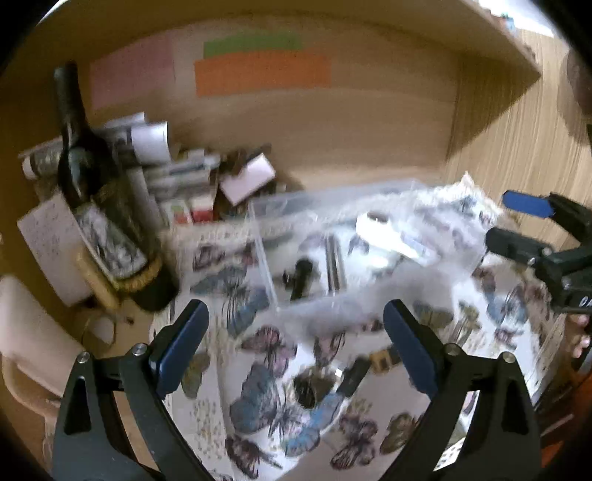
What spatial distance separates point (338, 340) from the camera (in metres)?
0.20

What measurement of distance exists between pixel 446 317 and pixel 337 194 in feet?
0.70

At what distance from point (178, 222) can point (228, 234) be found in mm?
68

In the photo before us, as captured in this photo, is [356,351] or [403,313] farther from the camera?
[356,351]

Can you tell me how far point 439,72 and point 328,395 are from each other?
1.877 feet

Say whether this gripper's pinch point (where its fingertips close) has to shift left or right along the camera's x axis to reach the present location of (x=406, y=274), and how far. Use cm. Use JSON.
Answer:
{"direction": "right", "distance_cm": 9.2}

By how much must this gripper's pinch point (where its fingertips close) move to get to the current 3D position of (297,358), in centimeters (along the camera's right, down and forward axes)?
(0.2, 7.7, 6.2)

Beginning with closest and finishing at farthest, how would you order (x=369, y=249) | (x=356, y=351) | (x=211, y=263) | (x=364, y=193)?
(x=356, y=351)
(x=211, y=263)
(x=369, y=249)
(x=364, y=193)

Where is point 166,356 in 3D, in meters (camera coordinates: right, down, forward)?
(-0.047, 0.043, 0.065)

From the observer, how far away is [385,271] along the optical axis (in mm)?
274

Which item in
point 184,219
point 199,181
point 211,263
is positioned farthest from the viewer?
point 211,263

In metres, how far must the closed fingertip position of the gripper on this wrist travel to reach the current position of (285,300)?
0.12

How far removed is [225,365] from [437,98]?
58.0cm

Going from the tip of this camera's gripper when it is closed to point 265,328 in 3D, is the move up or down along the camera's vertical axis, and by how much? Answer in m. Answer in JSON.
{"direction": "down", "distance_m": 0.056}

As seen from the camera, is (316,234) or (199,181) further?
(316,234)

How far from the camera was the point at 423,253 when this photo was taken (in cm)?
26.8

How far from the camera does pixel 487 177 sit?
1.109 feet

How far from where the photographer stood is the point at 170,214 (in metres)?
0.25

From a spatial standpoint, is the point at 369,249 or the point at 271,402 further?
the point at 369,249

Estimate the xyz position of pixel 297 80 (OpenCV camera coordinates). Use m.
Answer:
(0.002, -0.243, 0.288)

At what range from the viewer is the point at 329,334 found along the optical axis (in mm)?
209

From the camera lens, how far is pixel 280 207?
0.954 feet

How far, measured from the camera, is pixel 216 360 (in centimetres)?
18.8

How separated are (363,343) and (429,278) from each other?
9.3 centimetres

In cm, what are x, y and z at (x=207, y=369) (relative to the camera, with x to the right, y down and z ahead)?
(-8.5, 12.4, 17.9)

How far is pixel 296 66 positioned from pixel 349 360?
1.275 feet

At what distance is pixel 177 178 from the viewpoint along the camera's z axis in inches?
8.75
